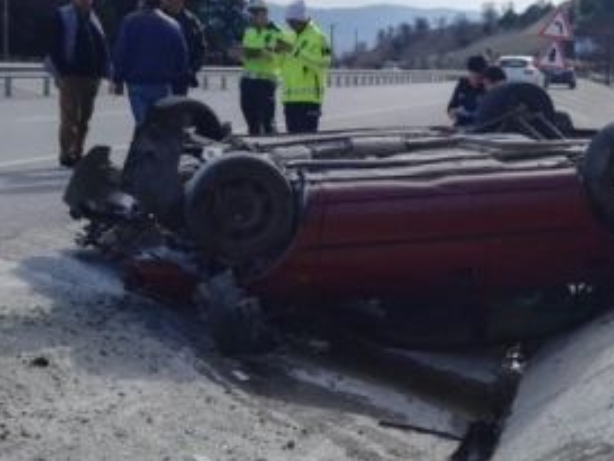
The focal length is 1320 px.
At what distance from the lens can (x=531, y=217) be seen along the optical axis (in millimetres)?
6910

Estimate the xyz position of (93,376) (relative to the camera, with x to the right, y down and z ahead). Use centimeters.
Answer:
(-90, 62, 576)

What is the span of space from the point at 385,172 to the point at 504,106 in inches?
131

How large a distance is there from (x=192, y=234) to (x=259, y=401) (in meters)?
1.09

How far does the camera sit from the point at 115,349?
6206 millimetres

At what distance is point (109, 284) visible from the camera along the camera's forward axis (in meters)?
7.56

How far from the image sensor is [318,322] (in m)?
7.47

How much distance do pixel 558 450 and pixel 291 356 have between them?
7.27 ft

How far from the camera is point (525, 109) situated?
10016 millimetres

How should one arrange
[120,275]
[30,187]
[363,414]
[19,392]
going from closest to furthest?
[19,392]
[363,414]
[120,275]
[30,187]

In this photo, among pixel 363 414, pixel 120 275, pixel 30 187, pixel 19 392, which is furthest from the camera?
pixel 30 187

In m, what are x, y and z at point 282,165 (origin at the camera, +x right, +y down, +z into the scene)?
(-0.13, -0.35, 7.14)

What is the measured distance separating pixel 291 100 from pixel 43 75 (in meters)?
19.8

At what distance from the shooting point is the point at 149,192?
23.8 ft

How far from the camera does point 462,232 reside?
22.3ft

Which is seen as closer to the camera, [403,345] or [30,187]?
[403,345]

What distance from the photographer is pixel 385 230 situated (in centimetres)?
674

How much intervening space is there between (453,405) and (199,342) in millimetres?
1375

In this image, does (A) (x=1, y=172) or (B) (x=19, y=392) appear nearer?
(B) (x=19, y=392)

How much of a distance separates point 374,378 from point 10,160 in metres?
7.08

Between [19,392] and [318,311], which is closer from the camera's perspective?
[19,392]

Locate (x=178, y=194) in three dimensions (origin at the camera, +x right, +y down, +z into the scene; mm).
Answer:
(-681, -196, 7190)

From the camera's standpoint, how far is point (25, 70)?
3123 cm
